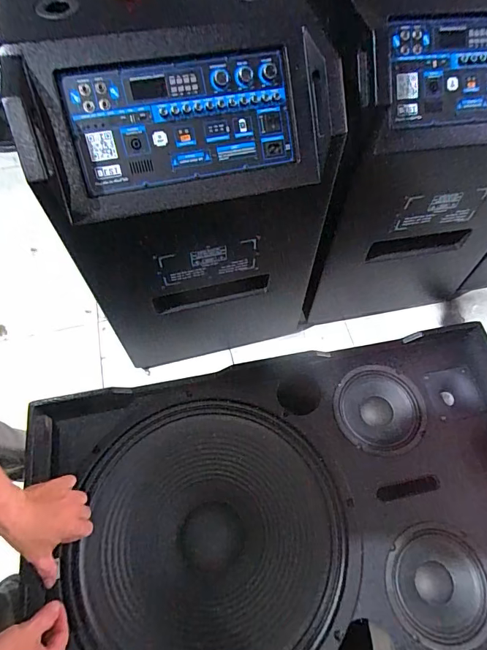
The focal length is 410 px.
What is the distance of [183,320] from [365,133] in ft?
2.01

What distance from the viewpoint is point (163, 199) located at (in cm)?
73.4

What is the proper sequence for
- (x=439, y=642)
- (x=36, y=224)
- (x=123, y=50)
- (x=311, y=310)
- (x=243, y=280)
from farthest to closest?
(x=36, y=224), (x=311, y=310), (x=243, y=280), (x=123, y=50), (x=439, y=642)

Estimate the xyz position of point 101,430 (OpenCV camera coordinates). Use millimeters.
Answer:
(-236, 176, 700)

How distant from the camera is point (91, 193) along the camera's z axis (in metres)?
0.71

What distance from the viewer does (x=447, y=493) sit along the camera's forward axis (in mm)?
653

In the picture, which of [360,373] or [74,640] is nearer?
[74,640]

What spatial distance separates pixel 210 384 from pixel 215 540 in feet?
0.82

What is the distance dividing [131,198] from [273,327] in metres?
0.66

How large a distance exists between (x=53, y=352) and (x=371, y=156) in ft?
3.66

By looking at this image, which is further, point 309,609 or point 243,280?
point 243,280

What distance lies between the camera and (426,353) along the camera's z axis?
0.76 metres

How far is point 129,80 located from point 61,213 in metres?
0.25

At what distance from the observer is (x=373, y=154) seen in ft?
2.61

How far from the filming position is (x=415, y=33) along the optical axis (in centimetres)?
75.9

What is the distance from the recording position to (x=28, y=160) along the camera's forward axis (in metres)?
0.62

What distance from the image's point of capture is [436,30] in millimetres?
778

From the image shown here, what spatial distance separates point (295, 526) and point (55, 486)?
0.36 meters

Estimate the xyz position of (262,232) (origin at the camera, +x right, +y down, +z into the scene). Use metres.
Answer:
(0.040, -0.192, 0.864)

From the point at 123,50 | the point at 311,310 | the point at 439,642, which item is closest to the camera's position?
the point at 439,642

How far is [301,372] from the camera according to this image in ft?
2.43

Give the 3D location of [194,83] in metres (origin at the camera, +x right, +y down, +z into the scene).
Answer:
(-0.082, -0.405, 0.700)
